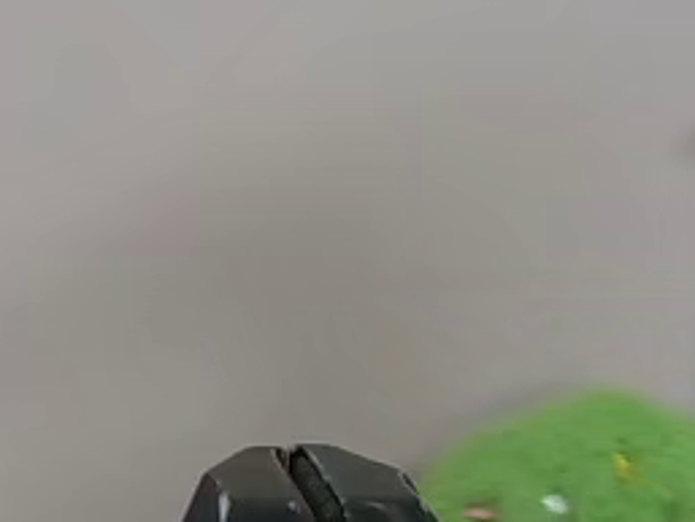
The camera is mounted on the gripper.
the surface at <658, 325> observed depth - 172 mm
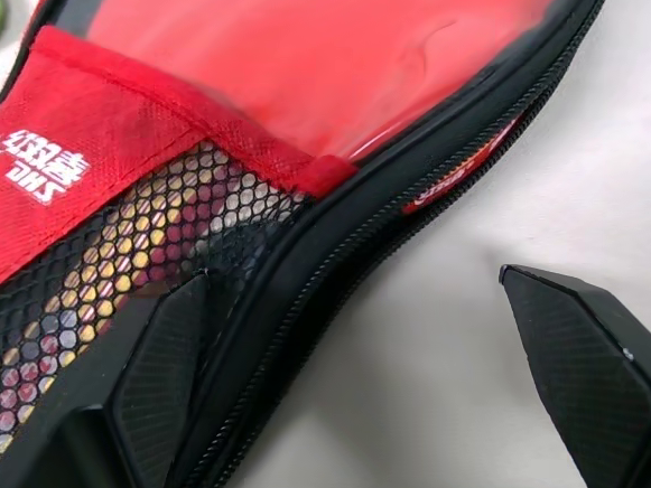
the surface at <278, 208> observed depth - 101 mm
